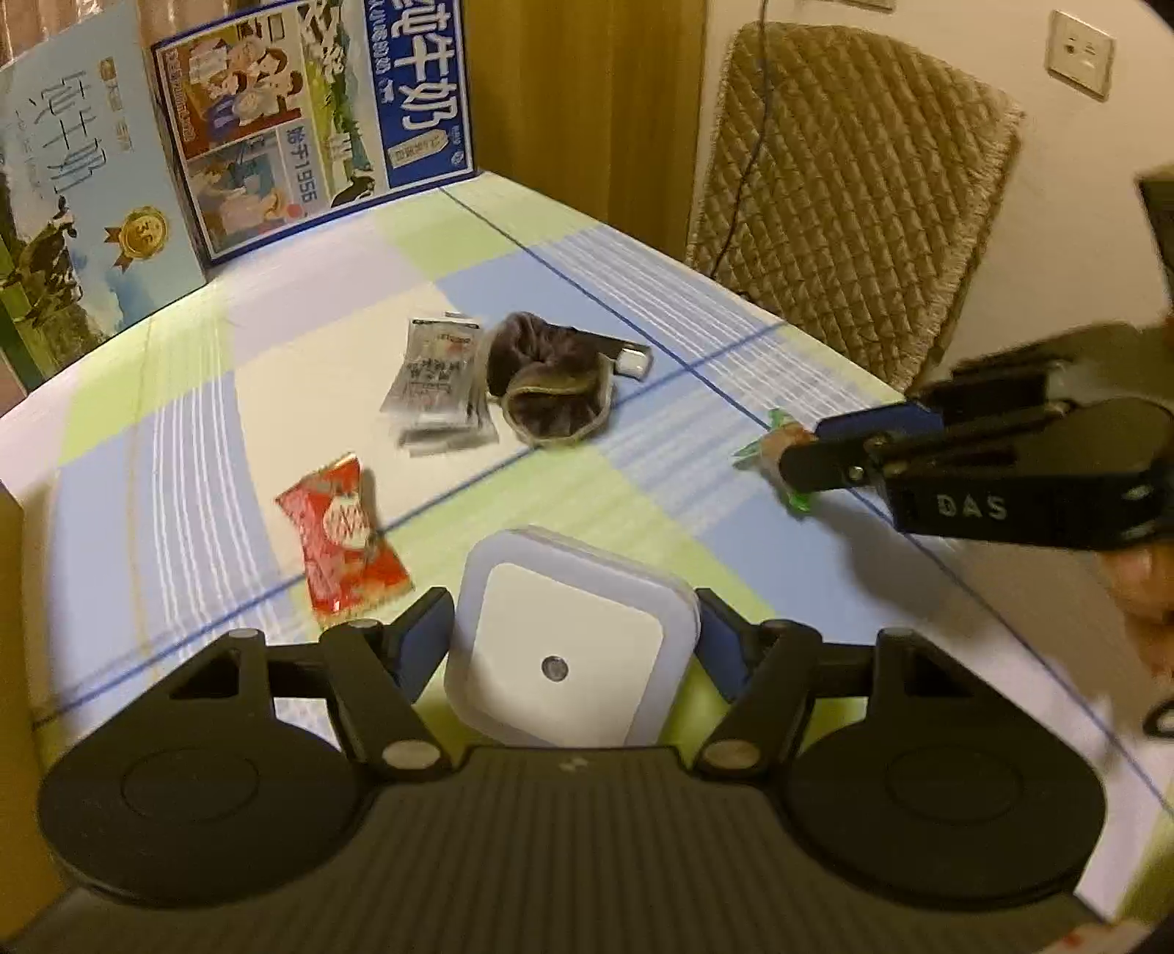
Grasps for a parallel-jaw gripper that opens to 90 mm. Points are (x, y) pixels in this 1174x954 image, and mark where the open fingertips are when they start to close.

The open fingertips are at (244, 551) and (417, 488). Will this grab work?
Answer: Yes

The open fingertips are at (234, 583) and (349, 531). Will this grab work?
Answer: No

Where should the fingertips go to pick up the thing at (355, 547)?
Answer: [[277, 555], [394, 500]]

